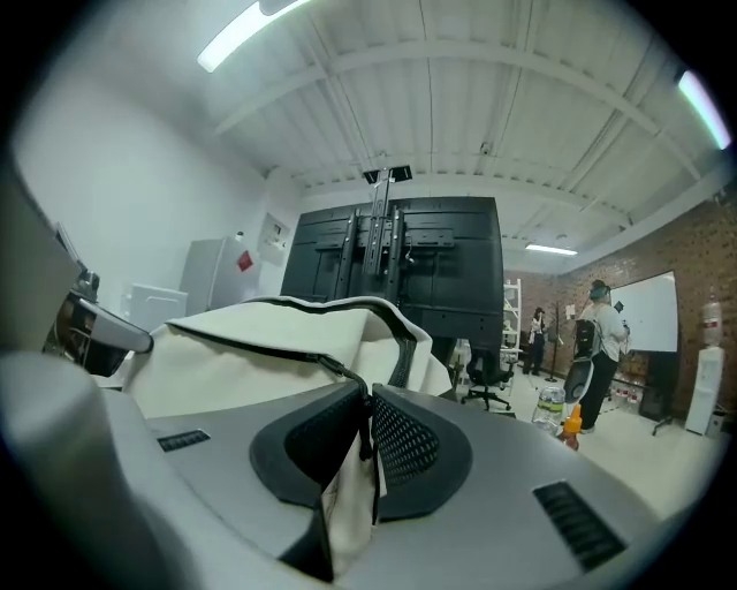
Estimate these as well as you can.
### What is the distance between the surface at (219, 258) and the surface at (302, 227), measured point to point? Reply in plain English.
Taking depth into account, the surface at (219, 258) and the surface at (302, 227) are 752 mm apart.

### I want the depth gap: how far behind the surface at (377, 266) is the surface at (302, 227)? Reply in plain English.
Measured from the camera, the surface at (302, 227) sits behind the surface at (377, 266) by 372 mm.

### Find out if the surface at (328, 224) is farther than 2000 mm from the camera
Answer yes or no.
No.

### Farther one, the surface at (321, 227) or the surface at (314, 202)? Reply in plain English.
In terms of distance to the camera, between the surface at (321, 227) and the surface at (314, 202) the larger belongs to the surface at (314, 202).

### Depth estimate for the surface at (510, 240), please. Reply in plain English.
The camera is separated from the surface at (510, 240) by 3027 mm.

